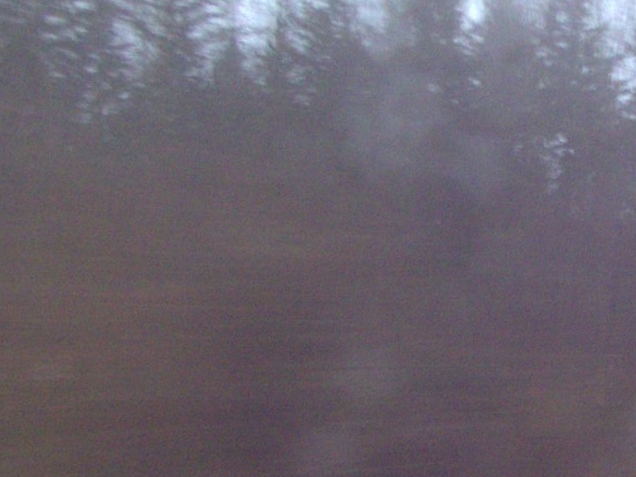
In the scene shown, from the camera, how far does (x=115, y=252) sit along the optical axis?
7.32 meters

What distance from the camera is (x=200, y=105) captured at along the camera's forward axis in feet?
22.3

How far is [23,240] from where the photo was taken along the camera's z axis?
7.03m

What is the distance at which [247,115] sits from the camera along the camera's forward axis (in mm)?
8070

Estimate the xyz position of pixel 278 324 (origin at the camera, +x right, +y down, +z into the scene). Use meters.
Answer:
(-0.30, 0.72, 8.31)

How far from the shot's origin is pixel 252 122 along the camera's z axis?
841cm

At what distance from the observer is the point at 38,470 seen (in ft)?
22.4

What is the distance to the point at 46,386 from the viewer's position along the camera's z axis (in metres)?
6.67

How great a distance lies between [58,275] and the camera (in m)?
6.10

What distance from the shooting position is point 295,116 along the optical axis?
7217mm
